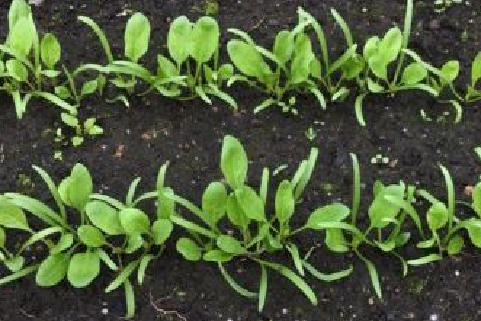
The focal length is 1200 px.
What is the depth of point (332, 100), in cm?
83.6
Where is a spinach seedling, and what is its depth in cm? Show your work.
Position in the image: (250, 225)
Edges: (209, 183), (316, 302)
Span in the image = √((316 − 209)² + (302 − 183)²) = 160 px
Actual span ≈ 10.0 cm
Distance from the camera = focal length × actual span ÷ span in the image = 1200 × 10.0 ÷ 160 = 75.0 cm
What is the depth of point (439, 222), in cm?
75.3
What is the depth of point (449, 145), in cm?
81.8
